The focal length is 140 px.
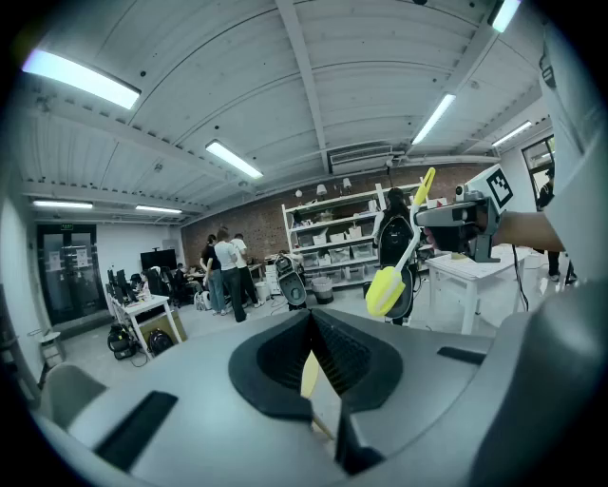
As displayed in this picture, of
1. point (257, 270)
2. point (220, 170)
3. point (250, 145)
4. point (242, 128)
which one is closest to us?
point (242, 128)

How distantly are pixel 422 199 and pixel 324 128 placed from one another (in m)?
2.482

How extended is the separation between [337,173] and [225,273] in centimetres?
316.0

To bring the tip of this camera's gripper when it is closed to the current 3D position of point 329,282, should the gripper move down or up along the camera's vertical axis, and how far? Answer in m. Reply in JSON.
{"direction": "down", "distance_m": 0.662}

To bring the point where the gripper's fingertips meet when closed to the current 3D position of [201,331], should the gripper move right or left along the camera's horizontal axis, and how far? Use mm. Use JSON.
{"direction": "left", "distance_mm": 1677}

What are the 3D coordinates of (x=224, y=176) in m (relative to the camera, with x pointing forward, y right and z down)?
(2.549, -1.615, -1.313)

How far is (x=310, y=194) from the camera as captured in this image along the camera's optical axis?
3395mm

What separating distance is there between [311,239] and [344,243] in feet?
2.232

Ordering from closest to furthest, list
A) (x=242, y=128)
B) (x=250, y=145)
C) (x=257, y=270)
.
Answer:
(x=242, y=128) < (x=250, y=145) < (x=257, y=270)

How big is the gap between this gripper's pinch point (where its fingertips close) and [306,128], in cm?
253.2

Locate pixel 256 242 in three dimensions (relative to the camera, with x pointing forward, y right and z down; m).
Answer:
(3.757, -1.306, 0.023)

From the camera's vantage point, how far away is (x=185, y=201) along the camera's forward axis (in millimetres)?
3133

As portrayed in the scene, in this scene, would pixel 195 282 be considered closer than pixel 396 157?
No

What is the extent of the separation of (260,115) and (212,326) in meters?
3.284

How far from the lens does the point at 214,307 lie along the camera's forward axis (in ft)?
8.220

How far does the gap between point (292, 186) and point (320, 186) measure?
3.120 feet

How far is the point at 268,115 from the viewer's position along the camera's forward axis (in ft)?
4.945

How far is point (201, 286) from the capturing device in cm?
343.2

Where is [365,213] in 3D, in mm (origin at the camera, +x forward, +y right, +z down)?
(2628, 1176, -536)

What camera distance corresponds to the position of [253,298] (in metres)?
2.757

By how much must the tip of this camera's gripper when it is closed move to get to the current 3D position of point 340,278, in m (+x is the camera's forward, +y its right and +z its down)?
(2.672, 0.717, 0.690)

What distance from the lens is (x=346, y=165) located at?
280.4 centimetres

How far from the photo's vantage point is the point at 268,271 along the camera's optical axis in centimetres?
321.9

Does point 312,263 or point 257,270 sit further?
point 257,270

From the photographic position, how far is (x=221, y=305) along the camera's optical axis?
96.43 inches

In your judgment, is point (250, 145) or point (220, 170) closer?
point (250, 145)

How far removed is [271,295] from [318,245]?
163.4 centimetres
